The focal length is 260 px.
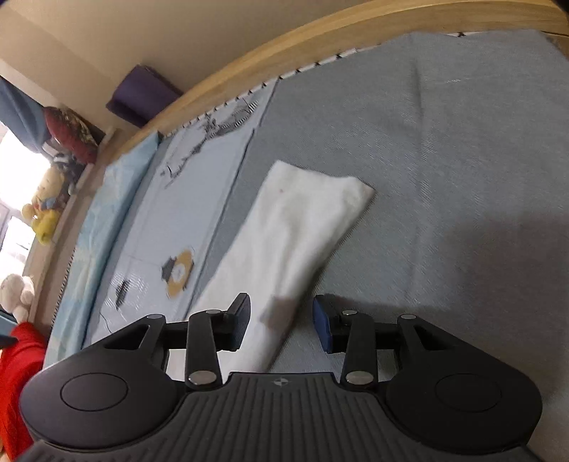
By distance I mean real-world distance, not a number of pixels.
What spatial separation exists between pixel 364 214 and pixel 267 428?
0.145m

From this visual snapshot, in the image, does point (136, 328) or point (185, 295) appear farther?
point (185, 295)

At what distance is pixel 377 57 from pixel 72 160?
1371 millimetres

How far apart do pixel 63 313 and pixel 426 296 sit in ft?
2.829

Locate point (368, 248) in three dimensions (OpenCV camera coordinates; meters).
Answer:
(0.052, 0.005, 0.154)

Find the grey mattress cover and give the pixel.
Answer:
(445, 160)

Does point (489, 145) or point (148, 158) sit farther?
point (148, 158)

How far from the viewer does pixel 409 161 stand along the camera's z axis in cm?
15.8

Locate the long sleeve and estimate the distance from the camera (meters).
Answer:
[295, 235], 0.191 meters

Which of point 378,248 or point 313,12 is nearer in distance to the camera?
point 378,248

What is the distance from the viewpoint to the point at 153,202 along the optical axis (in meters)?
0.443

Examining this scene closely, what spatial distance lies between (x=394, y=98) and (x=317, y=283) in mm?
164

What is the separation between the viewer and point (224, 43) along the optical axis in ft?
2.202

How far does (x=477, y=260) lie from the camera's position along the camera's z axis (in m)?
0.109

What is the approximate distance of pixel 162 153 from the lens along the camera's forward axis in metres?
0.546

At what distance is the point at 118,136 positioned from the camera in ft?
3.403

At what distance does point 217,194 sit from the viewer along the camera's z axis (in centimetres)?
29.9

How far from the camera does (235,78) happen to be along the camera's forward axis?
37.5 cm

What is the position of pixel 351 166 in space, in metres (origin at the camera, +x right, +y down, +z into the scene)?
(0.052, -0.054, 0.189)
